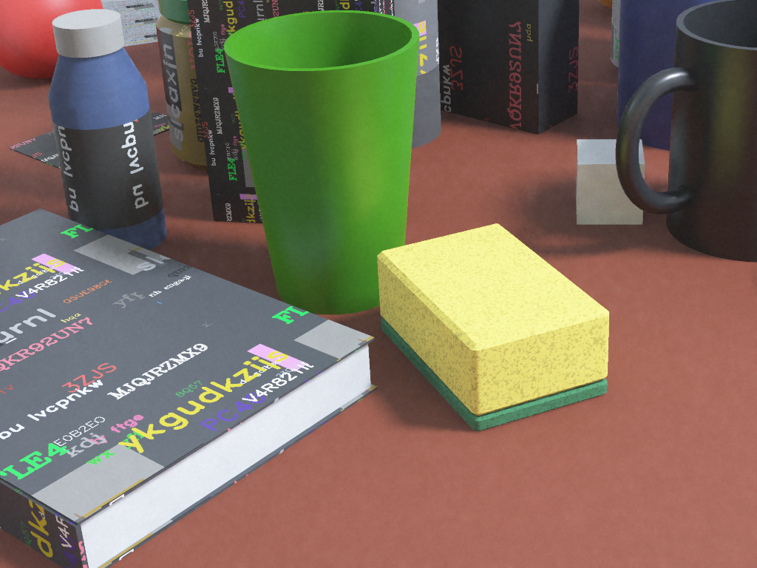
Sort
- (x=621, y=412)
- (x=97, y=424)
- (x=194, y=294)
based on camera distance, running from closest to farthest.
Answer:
(x=97, y=424)
(x=621, y=412)
(x=194, y=294)

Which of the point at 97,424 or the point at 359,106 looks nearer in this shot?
the point at 97,424

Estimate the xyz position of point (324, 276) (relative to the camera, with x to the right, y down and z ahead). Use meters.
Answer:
(-0.023, -0.003, 0.566)

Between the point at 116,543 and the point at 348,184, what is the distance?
17.7cm

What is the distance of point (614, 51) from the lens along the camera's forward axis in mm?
817

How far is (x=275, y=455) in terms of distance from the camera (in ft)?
1.592

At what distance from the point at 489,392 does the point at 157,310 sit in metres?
0.141

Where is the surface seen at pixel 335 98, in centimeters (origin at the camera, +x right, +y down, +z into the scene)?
(-1.7, -7.1, 52.0)

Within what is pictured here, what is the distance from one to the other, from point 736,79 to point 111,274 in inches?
10.73

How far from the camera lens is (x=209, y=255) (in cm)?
63.3

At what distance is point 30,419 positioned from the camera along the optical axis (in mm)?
473

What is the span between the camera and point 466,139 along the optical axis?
2.440 ft

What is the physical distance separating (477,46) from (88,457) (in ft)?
1.255

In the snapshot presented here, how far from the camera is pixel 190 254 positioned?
0.635m

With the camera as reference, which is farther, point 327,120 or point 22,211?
point 22,211

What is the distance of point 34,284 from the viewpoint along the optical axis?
0.565 meters

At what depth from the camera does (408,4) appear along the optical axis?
0.700 meters
